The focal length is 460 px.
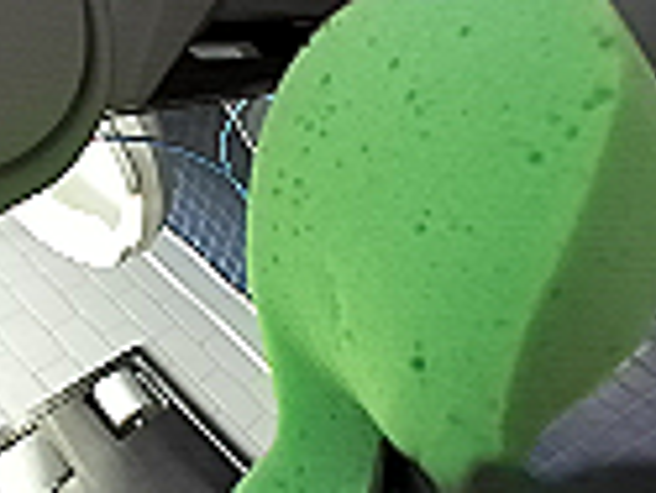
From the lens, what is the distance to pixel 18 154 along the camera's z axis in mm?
144

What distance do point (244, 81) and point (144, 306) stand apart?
1067 mm

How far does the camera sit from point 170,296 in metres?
1.247

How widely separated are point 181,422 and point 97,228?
48.8 cm

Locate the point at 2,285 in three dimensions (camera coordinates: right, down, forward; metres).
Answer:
(-0.795, 0.097, 1.144)

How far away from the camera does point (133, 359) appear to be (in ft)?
3.596

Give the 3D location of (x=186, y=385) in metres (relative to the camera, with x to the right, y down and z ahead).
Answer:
(-0.334, 0.329, 1.091)

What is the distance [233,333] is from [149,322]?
0.211m

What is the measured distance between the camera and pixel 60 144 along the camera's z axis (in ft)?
0.509

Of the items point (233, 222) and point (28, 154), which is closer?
point (28, 154)

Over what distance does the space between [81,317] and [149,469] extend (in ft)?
1.370

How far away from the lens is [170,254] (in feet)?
4.361

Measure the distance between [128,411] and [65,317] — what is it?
1.007ft

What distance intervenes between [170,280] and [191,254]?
101 mm

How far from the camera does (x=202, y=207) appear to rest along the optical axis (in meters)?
1.228

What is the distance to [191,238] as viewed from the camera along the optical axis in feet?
4.290

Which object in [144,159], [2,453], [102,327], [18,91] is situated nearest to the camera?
[18,91]

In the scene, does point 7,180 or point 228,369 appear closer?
point 7,180

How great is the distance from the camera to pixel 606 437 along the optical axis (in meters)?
0.774

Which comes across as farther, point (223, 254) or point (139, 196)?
point (223, 254)

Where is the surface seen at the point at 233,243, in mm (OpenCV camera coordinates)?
(-247, -7, 1215)

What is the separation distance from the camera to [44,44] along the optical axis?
139 mm

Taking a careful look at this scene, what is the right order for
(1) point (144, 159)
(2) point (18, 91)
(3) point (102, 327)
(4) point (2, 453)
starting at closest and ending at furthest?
1. (2) point (18, 91)
2. (1) point (144, 159)
3. (4) point (2, 453)
4. (3) point (102, 327)
